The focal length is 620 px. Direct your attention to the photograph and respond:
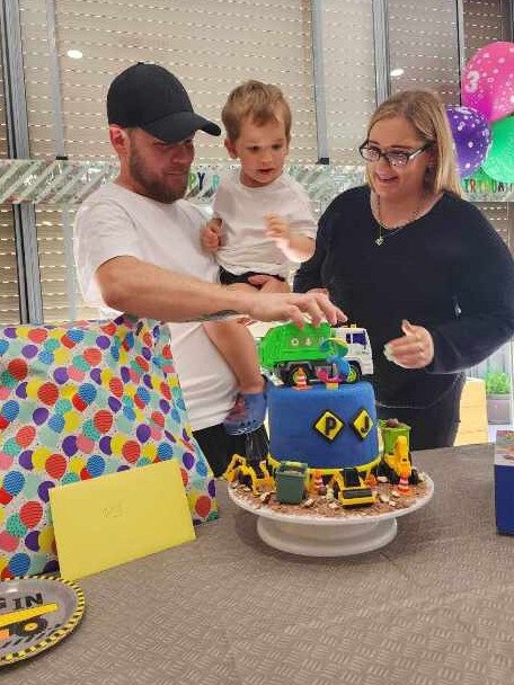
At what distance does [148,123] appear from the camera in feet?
4.73

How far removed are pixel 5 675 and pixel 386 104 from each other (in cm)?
158

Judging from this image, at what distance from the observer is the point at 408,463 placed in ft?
3.22

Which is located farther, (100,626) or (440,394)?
(440,394)

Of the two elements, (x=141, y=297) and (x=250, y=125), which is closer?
(x=141, y=297)

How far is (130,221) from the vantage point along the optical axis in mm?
1412

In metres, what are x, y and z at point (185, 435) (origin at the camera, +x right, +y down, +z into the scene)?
(-0.12, 0.16, 1.07)

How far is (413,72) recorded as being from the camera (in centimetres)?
485

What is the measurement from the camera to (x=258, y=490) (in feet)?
3.17

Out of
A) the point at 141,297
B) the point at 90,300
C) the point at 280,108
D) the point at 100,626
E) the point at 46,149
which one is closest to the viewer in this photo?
the point at 100,626

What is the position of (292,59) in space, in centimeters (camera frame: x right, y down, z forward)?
(26, -205, 452)

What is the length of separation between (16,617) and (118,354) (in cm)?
41

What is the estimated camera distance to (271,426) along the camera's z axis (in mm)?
1032

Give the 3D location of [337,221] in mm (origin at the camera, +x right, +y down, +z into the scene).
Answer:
(236, -355, 1830)

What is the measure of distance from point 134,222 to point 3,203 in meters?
2.76

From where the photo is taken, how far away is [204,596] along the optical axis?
2.64ft

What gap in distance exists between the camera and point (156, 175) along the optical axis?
1.50m

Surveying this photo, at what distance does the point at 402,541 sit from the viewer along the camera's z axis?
3.12 feet

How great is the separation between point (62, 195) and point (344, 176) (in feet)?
6.35

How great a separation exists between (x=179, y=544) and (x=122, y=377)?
0.28 meters

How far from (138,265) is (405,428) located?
60cm

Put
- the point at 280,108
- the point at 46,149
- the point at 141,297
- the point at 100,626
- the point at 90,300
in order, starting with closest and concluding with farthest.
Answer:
1. the point at 100,626
2. the point at 141,297
3. the point at 90,300
4. the point at 280,108
5. the point at 46,149

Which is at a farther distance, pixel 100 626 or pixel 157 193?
pixel 157 193
